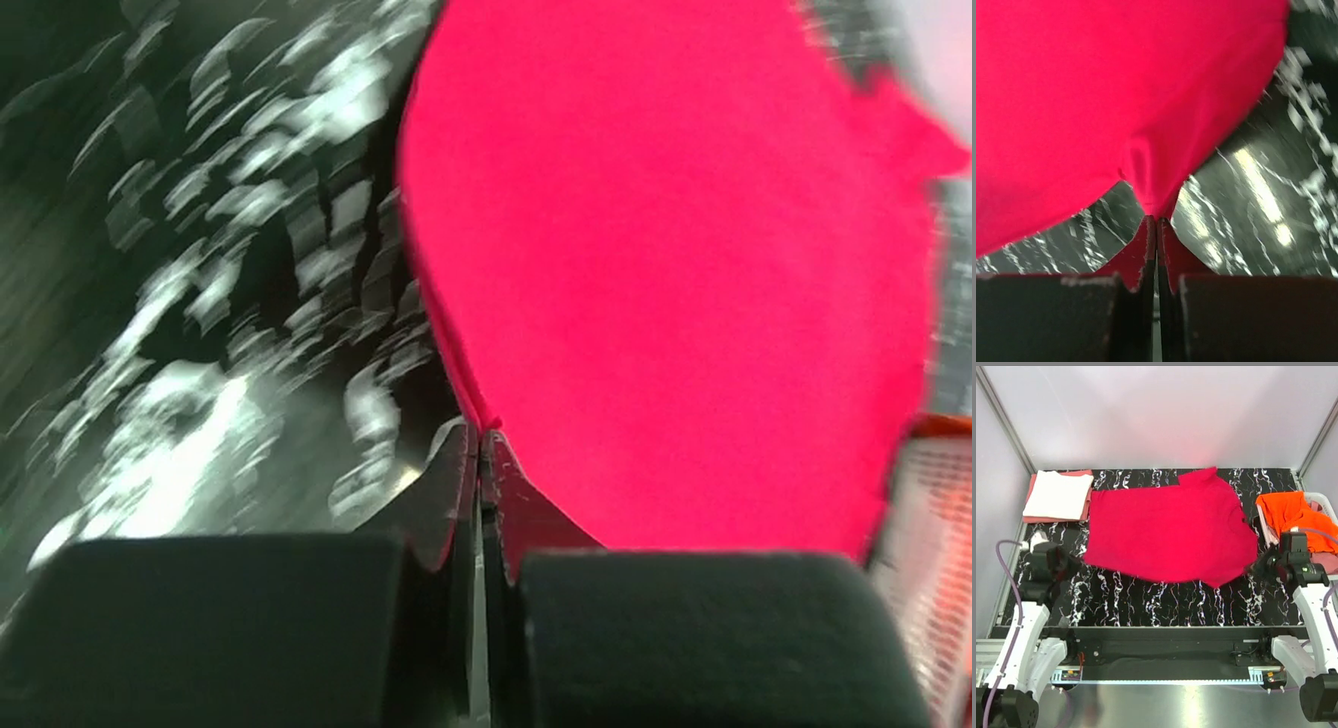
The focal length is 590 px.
**Question:** Estimate how far from the lens the cloth @ x=668, y=273 is.
**Answer:** ~36.4 cm

**Question:** How far are the cloth @ x=668, y=273 and the point at x=393, y=231 from each other?
**Answer:** ~17.8 cm

**Question:** Find which of the point at x=266, y=218 and the point at x=906, y=71 lies farther from the camera.
**Answer:** The point at x=906, y=71

**Question:** how far away is the point at x=393, y=231 from the camera in this shot
**Answer:** ~27.8 cm

**Question:** How far from the point at x=254, y=341 is the point at x=906, y=71?
**Answer:** ~65.5 cm

